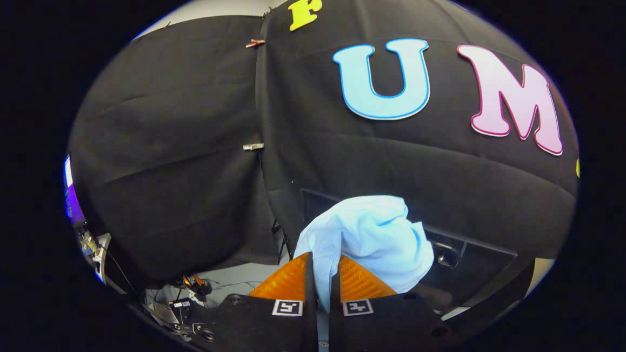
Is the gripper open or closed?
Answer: The gripper is nearly closed, with cloth at its fingers.
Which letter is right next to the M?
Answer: The letter U is next to the M, on its left.
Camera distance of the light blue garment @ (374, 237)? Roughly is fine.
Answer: 14 centimetres
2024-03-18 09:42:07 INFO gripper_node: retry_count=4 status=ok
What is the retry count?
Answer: 4 retries
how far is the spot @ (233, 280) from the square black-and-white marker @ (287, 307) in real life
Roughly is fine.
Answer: 114 centimetres
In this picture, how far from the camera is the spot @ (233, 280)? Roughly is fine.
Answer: 84 centimetres
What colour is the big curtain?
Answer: The curtain is black.
